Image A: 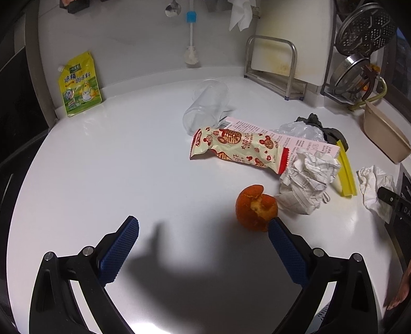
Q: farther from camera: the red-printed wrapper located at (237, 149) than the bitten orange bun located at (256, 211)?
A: Yes.
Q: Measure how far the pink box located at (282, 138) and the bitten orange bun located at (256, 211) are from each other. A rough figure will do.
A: I get 11 cm.
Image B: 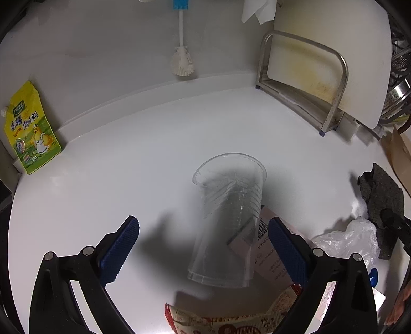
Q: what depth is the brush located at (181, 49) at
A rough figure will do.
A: 24 cm or so.
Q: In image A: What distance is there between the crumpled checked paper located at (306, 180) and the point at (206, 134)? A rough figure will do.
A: Somewhere around 12 cm.
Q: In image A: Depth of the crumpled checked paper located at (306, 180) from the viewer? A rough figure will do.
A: Around 12 cm.
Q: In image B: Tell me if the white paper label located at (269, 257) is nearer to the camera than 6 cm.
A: No.
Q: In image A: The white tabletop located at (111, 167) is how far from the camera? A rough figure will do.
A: 19 cm, roughly.
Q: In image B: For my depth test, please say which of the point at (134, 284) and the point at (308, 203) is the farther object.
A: The point at (308, 203).
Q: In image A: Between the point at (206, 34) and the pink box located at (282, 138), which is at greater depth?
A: The point at (206, 34) is more distant.
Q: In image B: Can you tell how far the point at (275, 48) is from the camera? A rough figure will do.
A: The depth is 27 cm.
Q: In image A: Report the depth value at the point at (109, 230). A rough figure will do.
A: Maybe 13 cm.
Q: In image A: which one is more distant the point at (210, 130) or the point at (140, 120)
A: The point at (140, 120) is farther.
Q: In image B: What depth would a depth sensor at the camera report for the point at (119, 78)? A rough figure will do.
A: The camera is 23 cm from the point at (119, 78).
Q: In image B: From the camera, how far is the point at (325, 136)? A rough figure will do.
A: I'd estimate 25 cm.
